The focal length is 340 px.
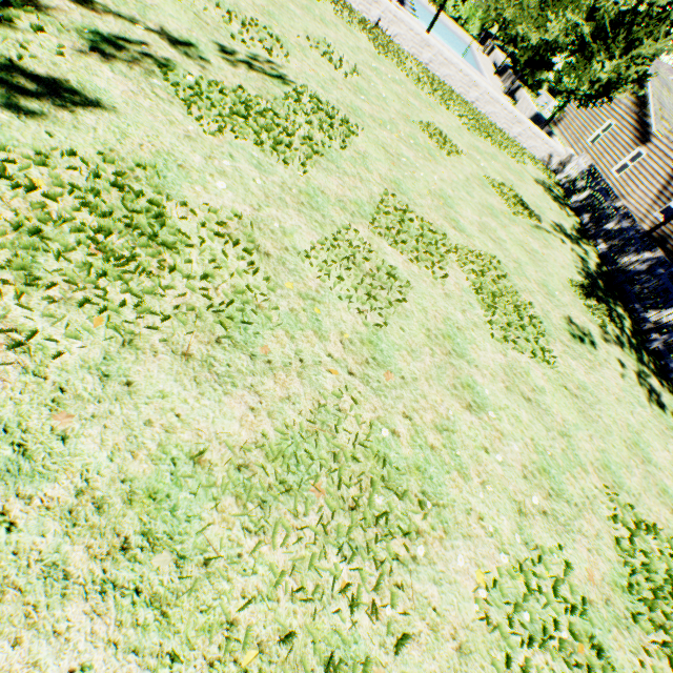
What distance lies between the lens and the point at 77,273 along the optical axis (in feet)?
8.21

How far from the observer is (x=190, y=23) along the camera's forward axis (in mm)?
5656

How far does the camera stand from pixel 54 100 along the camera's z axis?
131 inches

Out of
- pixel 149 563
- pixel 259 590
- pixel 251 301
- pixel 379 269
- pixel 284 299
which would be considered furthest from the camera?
pixel 379 269

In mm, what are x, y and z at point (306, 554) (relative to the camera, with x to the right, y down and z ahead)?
(-206, 1503, 2318)

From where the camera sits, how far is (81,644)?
1.64m

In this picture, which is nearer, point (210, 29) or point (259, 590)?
point (259, 590)

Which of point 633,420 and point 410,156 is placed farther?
point 410,156

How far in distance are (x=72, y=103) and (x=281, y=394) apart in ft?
12.1

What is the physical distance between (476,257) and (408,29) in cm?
1250

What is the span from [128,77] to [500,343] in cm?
607

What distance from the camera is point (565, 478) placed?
4160 millimetres

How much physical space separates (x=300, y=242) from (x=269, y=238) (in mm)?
394

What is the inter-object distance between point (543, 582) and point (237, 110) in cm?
665

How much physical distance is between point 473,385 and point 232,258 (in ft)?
10.6

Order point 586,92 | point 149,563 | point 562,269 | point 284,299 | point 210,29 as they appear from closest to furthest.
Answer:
point 149,563 < point 284,299 < point 210,29 < point 562,269 < point 586,92

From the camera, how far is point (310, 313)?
3521 mm

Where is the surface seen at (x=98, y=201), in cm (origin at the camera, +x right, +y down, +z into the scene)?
(-205, -116, 290)

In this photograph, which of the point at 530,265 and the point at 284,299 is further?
the point at 530,265

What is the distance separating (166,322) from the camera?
2.70m

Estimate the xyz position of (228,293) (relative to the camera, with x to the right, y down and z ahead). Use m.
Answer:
(-0.99, -0.39, 3.08)

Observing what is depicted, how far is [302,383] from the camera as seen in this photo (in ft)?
9.93

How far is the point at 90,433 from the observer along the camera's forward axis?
82.0 inches
